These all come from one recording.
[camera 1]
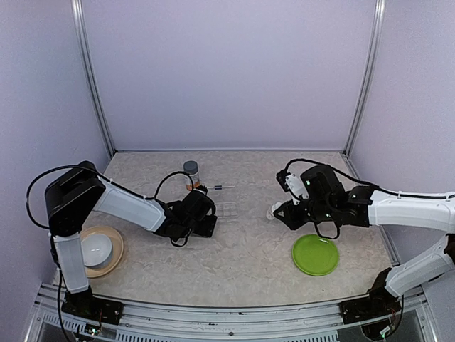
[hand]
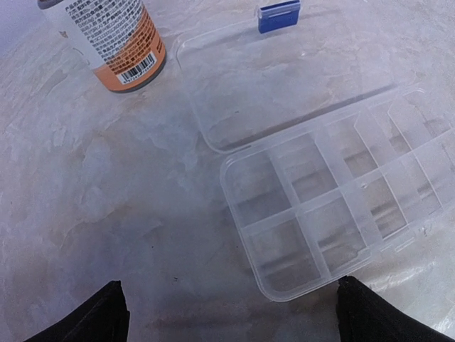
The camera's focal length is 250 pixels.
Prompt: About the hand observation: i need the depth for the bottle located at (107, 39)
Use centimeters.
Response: 11.5 cm

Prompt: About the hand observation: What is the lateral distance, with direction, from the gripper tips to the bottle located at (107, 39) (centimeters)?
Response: left: 6.8 cm

